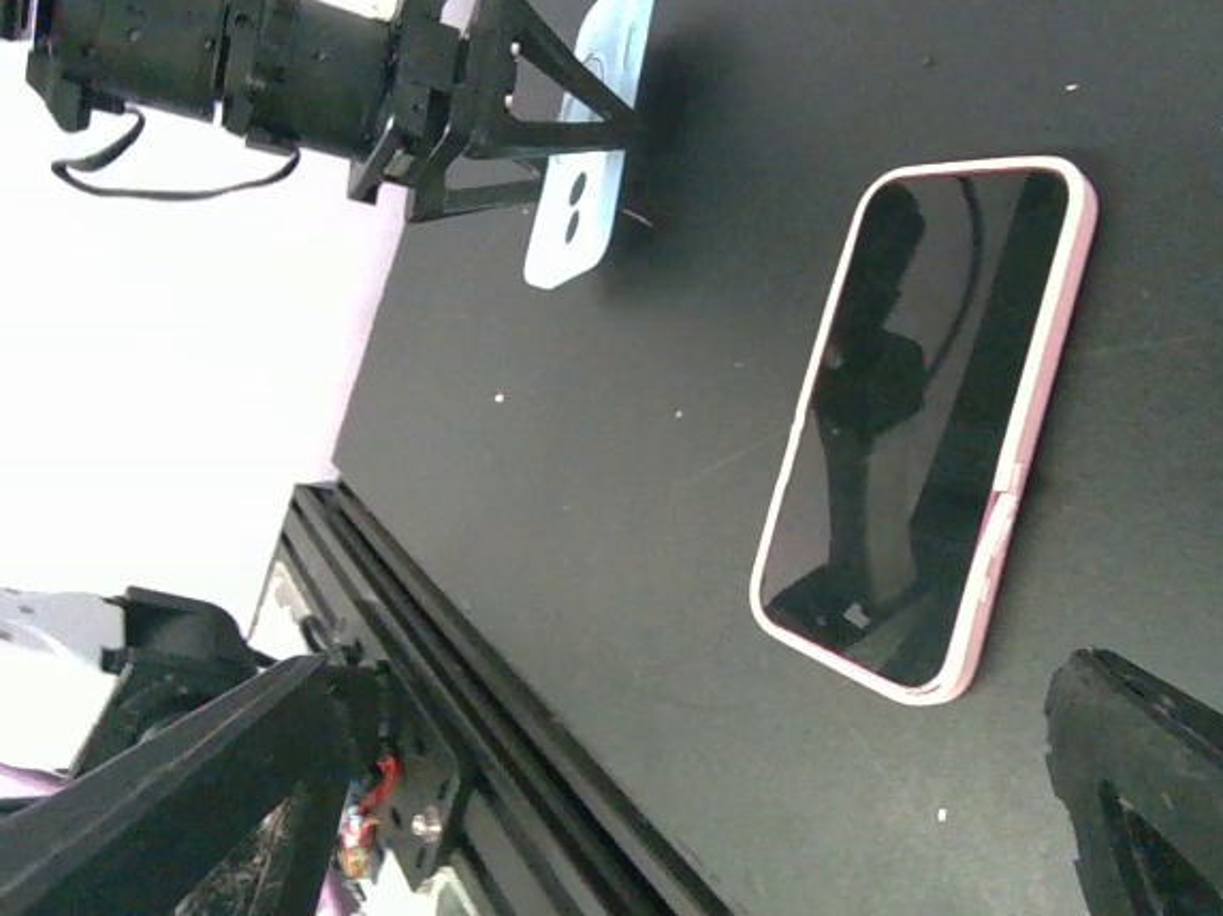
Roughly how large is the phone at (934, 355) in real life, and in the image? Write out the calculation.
Physical size ~ 15.3 cm
Edge pixels: (849, 675), (986, 162)
Size in the image = sqrt((986 - 849)**2 + (675 - 162)**2) = 531 px
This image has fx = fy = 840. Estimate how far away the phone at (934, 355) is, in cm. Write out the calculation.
Depth = focal length * physical size / size in the image = 840 * 15.3 / 531 = 24.2 cm
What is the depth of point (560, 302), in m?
0.43
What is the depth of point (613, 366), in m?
0.38
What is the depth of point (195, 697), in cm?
37.3
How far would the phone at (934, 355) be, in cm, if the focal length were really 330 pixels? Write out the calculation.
Depth = focal length * physical size / size in the image = 330 * 15.3 / 531 = 9.5 cm
